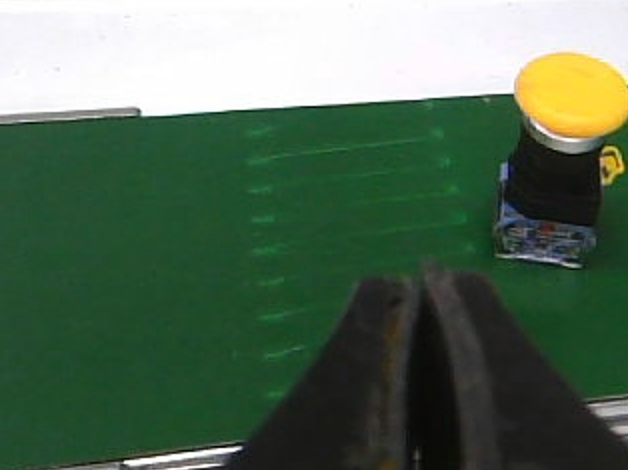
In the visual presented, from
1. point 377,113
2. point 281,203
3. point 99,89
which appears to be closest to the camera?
point 281,203

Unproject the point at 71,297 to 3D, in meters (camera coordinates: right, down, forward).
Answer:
(-0.081, 0.020, 0.348)

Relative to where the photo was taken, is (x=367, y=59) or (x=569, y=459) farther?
(x=367, y=59)

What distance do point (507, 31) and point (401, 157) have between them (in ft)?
0.653

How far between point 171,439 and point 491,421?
24.2cm

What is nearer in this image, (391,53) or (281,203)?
(281,203)

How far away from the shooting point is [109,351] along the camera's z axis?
0.333 metres

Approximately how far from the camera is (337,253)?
360 mm

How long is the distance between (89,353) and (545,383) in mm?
262

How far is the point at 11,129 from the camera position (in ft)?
1.306

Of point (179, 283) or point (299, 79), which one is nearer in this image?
point (179, 283)

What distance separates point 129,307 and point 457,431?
26.6cm

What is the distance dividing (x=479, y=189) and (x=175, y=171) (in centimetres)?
11.8

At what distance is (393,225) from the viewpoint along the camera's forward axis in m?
0.367

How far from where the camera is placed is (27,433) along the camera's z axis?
0.315 m

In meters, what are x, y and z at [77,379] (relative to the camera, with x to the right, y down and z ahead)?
(-0.074, 0.044, 0.327)

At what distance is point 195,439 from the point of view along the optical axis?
0.313 meters

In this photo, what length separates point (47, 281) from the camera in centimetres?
35.2

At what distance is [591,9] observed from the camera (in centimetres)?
56.7

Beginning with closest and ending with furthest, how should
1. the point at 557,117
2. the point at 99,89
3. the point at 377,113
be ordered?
the point at 557,117
the point at 377,113
the point at 99,89

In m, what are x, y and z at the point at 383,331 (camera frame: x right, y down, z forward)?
(0.007, 0.010, 0.102)

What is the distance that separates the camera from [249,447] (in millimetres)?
80
